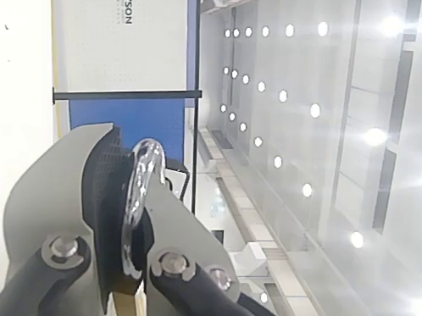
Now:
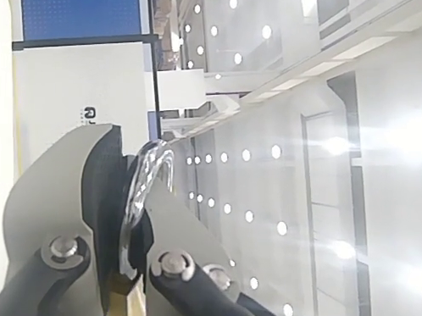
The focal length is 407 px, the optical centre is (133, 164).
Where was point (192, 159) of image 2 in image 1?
[231, 32]
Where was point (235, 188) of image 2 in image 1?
[272, 65]
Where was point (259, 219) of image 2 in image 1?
[293, 100]
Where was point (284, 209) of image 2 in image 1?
[320, 91]
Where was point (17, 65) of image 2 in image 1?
out of view
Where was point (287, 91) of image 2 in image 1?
out of view
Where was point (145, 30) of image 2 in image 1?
out of view
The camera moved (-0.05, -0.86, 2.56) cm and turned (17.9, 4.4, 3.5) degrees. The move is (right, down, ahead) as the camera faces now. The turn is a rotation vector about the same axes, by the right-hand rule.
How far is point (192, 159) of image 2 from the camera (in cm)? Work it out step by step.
In image 1: (231, 32)
Lens distortion: small
With the camera's turn undone = (231, 32) rotated by (-17.9, -4.4, -3.5) degrees = (190, 160)
Disparity in x = 190 - 192 = -2 px, too small to triangulate
Depth ≈ 747.5 cm
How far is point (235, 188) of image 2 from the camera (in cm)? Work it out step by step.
In image 1: (272, 65)
Lens distortion: small
With the camera's turn undone = (272, 65) rotated by (-17.9, -4.4, -3.5) degrees = (232, 188)
Disparity in x = 232 - 235 = -3 px, too small to triangulate
Depth ≈ 669.0 cm
